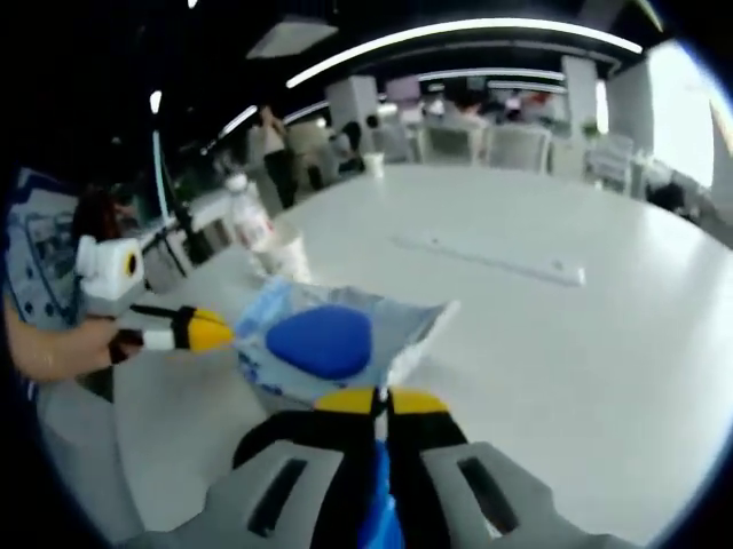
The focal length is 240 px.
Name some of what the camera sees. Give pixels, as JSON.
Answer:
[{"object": "cable", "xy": [383, 503]}]

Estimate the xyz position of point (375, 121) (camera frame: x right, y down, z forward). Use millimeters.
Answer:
(-15, -1901, 2498)

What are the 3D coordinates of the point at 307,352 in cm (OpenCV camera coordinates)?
(-5.4, 5.8, 18.0)

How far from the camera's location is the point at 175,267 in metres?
1.221

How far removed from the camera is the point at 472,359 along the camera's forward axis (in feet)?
0.663

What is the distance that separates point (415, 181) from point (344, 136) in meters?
2.459

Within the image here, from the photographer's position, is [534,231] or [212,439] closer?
[212,439]

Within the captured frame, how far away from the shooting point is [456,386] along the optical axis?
0.607 ft

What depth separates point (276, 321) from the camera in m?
0.231

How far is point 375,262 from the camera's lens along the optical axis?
364 mm

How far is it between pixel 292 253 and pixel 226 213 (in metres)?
1.764

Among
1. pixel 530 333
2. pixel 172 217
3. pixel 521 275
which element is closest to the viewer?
pixel 530 333

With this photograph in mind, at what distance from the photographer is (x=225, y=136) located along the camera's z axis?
3914mm

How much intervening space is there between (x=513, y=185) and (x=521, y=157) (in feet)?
3.183

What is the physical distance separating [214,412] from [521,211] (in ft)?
1.974

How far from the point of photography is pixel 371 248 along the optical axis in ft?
1.307

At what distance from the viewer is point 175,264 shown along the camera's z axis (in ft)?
3.932

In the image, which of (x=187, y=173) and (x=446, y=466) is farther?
(x=187, y=173)
